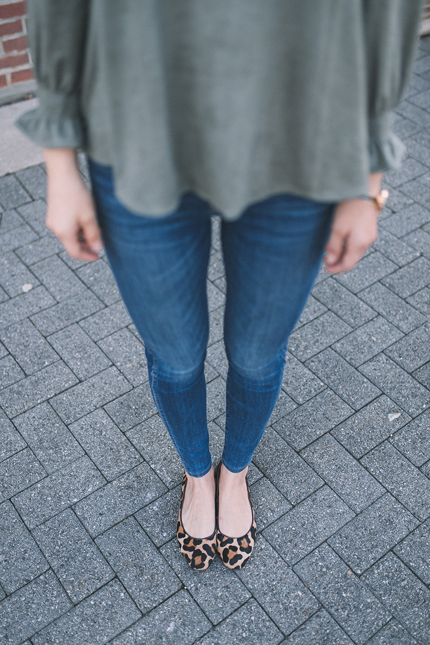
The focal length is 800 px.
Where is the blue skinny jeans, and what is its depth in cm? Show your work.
Pixel: (183, 306)
Edges: (203, 200), (231, 471)
Span in pixels = √((231 − 203)² + (471 − 200)²) = 272 px
Actual span ≈ 47.1 cm
Depth = focal length × actual span / span in pixels = 800 × 47.1 / 272 = 138.5 cm
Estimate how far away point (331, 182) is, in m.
1.19
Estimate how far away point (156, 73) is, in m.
1.11
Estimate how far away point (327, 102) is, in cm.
114.0
